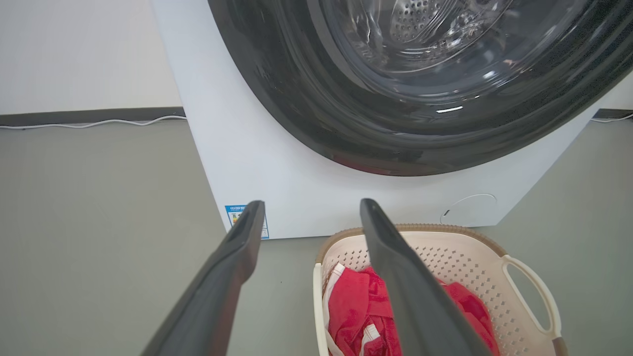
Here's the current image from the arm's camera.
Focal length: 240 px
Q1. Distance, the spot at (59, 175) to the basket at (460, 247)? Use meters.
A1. ~0.900 m

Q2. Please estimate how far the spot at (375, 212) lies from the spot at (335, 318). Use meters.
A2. ~0.329 m

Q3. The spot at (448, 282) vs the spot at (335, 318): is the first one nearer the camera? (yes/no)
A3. no

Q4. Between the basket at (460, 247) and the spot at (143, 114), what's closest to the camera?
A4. the basket at (460, 247)

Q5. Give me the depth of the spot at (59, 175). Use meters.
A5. ~0.577 m

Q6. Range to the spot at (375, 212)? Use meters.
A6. ~0.097 m

